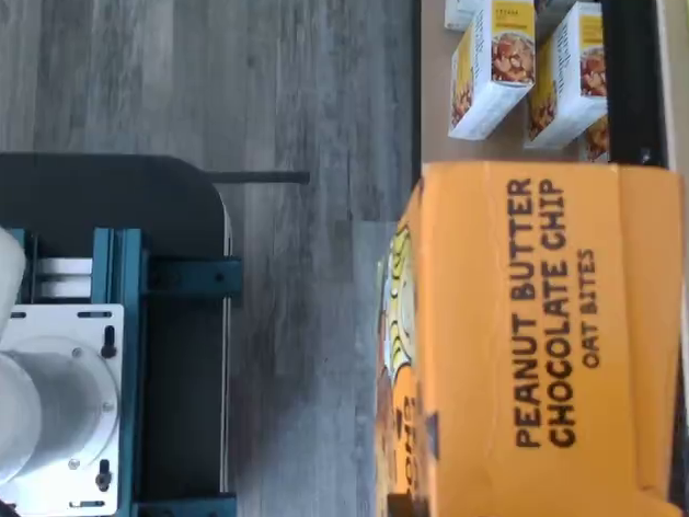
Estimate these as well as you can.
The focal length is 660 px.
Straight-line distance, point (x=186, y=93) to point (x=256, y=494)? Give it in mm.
640 mm
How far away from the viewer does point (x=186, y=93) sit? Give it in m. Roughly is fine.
1.09 m
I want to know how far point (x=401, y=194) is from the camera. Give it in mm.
1083 mm
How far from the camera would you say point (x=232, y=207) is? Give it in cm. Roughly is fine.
106 cm
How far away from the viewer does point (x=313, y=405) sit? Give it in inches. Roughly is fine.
40 in
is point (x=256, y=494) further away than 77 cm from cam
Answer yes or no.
yes
